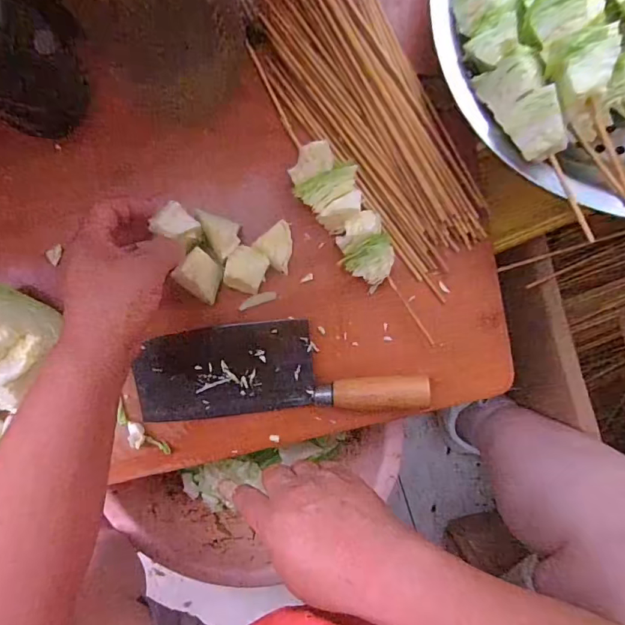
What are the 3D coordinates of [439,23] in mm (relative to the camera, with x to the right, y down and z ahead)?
(89, -206, 375)

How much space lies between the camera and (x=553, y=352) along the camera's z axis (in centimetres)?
49.9

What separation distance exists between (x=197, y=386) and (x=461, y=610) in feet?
0.911

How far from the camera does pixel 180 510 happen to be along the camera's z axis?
584 millimetres

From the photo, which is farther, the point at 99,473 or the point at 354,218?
the point at 354,218

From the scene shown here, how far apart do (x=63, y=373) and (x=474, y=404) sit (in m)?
0.499

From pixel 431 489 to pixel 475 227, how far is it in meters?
0.458

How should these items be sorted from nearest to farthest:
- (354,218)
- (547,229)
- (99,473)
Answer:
(99,473) → (354,218) → (547,229)

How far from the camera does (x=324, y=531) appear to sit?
26.4 centimetres

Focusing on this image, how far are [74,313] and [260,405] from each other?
187 mm

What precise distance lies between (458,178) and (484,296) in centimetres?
10.4

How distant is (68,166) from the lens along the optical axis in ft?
1.357

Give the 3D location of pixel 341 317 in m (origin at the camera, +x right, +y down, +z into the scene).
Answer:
(0.025, 0.009, 0.422)

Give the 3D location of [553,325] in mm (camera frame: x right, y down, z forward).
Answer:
(248, 20, 494)

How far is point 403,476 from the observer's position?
697mm

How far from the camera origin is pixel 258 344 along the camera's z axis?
1.332 feet

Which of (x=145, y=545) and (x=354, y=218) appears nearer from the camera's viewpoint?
(x=354, y=218)

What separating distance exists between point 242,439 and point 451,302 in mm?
232

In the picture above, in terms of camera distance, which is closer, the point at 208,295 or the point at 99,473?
the point at 99,473

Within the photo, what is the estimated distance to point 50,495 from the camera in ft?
0.776

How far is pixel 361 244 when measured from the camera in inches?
15.39

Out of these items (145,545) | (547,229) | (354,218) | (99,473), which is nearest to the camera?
(99,473)

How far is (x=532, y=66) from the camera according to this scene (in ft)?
1.124
